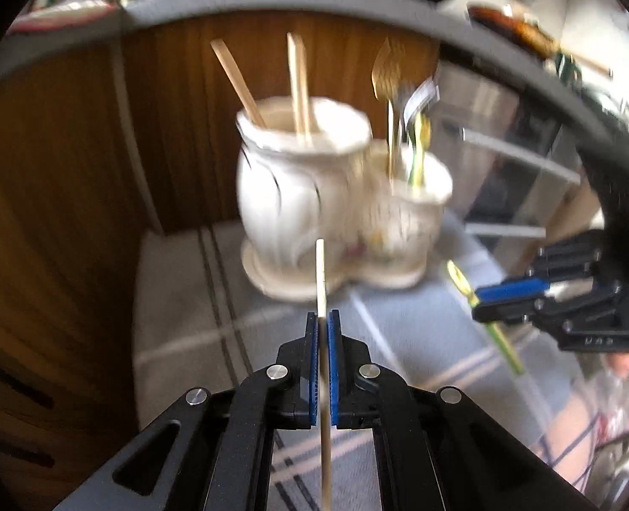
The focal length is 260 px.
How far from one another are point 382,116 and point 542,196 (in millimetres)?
544

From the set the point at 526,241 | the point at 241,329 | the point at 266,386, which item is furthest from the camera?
the point at 526,241

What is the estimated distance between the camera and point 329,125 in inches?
6.95

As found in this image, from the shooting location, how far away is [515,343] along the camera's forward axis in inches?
8.36

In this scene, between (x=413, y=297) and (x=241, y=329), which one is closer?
(x=241, y=329)

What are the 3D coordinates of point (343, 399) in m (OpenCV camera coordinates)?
(0.008, 0.041, 0.067)

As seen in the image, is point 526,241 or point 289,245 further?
point 526,241

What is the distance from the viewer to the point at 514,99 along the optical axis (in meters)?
0.31

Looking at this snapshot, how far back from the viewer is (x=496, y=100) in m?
0.32

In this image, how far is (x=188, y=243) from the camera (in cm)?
26.6

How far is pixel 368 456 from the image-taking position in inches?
5.75

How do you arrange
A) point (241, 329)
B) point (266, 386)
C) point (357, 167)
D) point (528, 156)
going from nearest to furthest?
point (266, 386) < point (357, 167) < point (241, 329) < point (528, 156)

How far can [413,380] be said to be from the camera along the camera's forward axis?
190 mm

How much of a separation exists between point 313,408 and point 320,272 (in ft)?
0.26

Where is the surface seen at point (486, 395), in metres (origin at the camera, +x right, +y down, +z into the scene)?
(0.156, 0.129, 0.176)

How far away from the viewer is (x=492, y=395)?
17.6 centimetres

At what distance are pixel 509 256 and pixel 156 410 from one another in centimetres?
85.7

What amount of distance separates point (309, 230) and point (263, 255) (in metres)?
0.05

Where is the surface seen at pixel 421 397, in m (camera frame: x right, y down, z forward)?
(0.033, 0.044, 0.068)

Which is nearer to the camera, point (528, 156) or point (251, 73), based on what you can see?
point (251, 73)

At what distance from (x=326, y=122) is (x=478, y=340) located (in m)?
0.24

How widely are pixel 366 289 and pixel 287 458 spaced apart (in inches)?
6.69

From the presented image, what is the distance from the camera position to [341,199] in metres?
0.15
